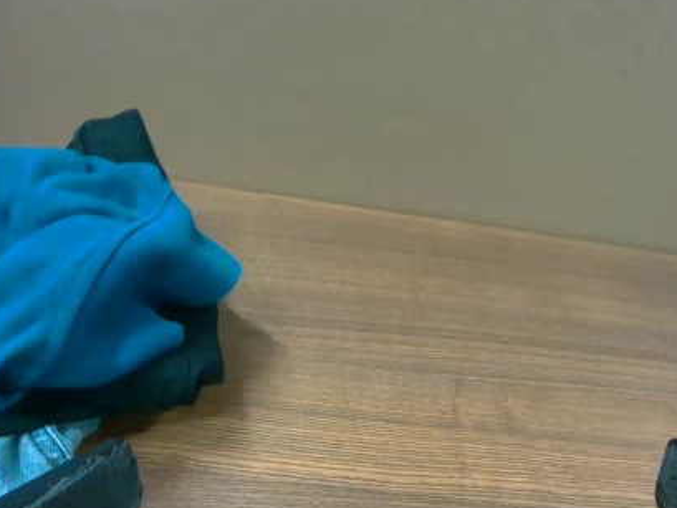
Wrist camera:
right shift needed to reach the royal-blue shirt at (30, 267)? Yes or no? No
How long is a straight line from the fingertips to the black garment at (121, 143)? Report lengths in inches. Estimated at 14.4 in.
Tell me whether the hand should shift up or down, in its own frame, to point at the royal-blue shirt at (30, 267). Go down.
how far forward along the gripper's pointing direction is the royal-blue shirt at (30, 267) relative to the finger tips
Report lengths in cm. Estimated 15.1 cm.
